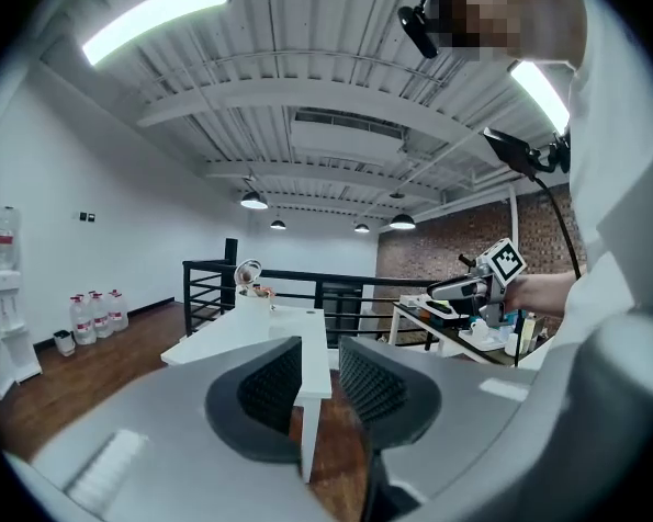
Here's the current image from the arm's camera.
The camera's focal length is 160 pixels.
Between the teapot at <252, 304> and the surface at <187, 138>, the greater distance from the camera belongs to the surface at <187, 138>.
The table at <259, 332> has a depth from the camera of 0.62 meters.
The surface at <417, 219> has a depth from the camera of 4.53 meters.
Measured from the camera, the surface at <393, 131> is 1.71 meters away.
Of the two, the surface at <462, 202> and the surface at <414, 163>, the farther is the surface at <462, 202>.
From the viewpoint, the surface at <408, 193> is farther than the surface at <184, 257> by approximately 0.50 meters.
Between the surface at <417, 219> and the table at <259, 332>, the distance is 5.16 meters.
